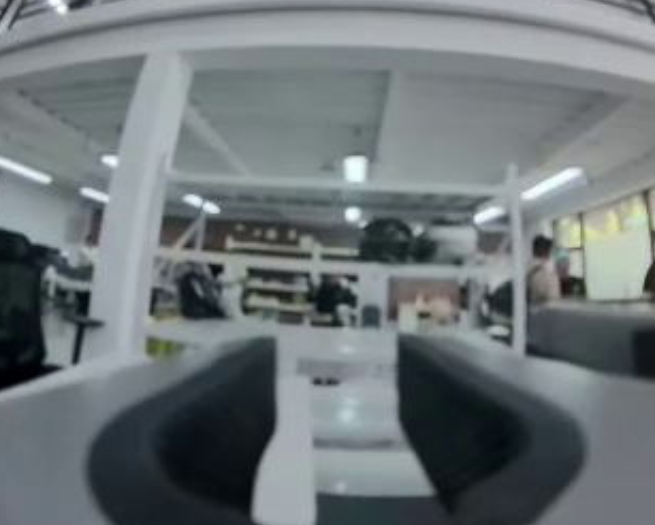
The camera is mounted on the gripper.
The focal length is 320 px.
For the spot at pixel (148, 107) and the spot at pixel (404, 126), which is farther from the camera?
spot at pixel (404, 126)
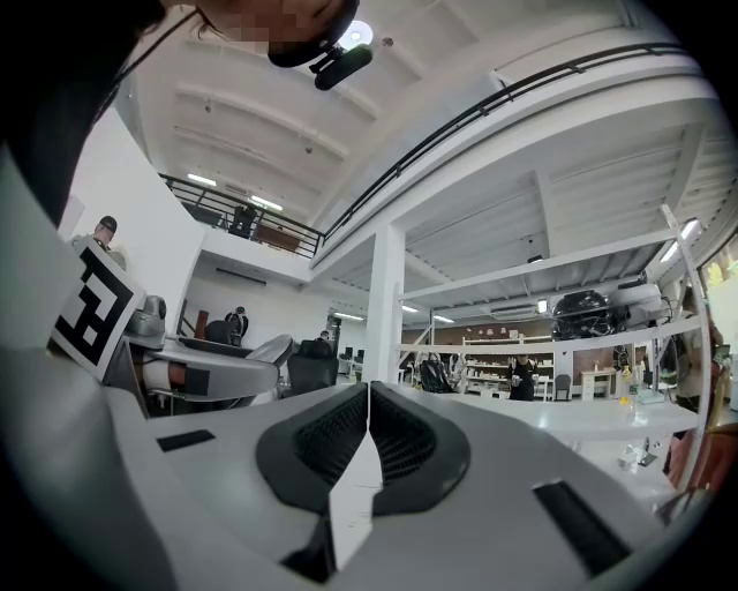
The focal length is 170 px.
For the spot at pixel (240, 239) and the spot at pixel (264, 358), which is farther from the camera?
spot at pixel (240, 239)
